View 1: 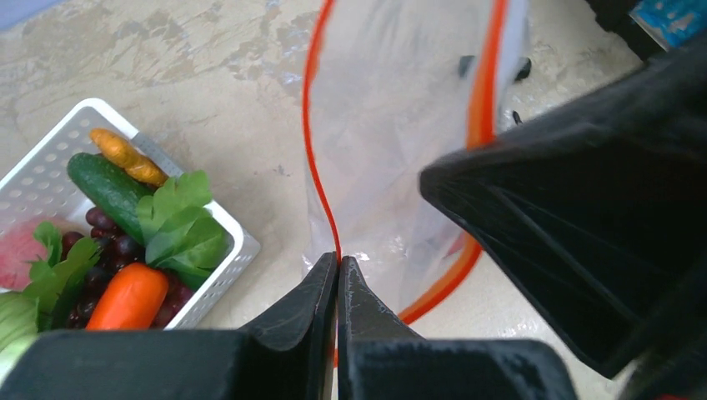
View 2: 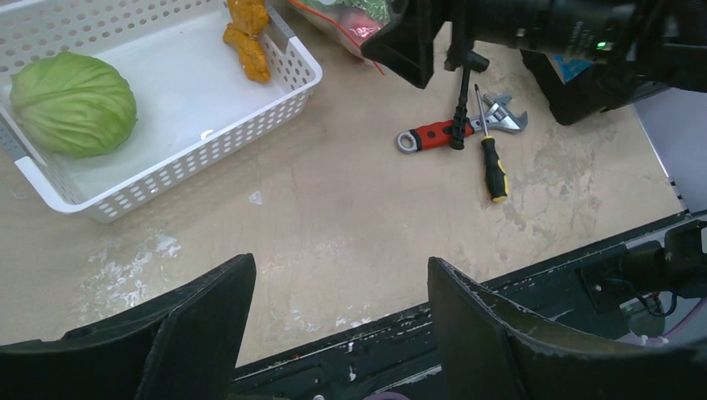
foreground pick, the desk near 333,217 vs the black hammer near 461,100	desk
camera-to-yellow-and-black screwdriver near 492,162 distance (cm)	54.0
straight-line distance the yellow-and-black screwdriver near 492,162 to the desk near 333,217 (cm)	25.8
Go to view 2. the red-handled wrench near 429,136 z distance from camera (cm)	53.3
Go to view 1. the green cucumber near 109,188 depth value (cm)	30.5
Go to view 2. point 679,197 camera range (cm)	71.1
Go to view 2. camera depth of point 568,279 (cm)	54.0
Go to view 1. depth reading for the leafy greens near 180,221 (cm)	30.7
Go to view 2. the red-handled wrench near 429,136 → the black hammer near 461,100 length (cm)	8.6
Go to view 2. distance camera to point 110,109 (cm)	34.2
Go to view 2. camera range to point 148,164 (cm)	40.5
